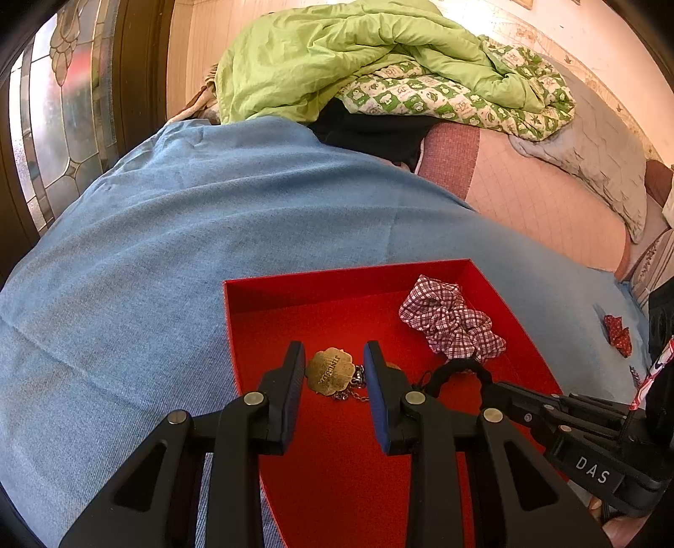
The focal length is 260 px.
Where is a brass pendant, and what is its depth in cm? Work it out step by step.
Pixel: (331, 369)
Opposite edges: (309, 361), (350, 381)
Size in pixels = √((350 − 309)² + (381 − 361)²) = 46 px
Physical size ≈ 2.1 cm
Depth = focal length × physical size ÷ size in pixels = 260 × 2.1 ÷ 46 = 11.9 cm
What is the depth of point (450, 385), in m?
0.176
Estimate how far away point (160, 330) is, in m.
0.156
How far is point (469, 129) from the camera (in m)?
0.422
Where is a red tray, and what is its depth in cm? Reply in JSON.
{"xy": [333, 491], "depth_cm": 11.1}
